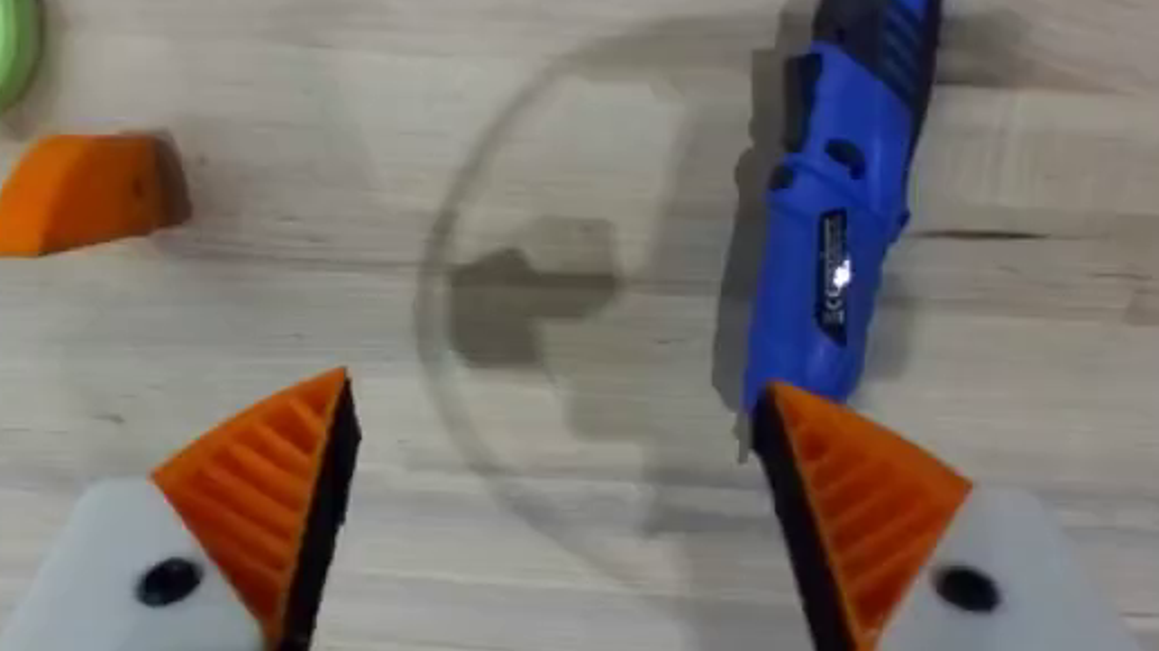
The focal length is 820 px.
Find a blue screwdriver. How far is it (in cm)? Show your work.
Position in the image: (863, 75)
Edge pixels: (769, 181), (907, 202)
Size in the image = √((907 − 769)² + (202 − 181)²) = 140 px
Real size ≈ 5.1 cm
Distance from the camera = focal length × real size / size in the image = 820 × 5.1 / 140 = 29.9 cm
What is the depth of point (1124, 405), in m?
0.359
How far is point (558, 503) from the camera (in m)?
0.380
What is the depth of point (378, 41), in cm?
33.0
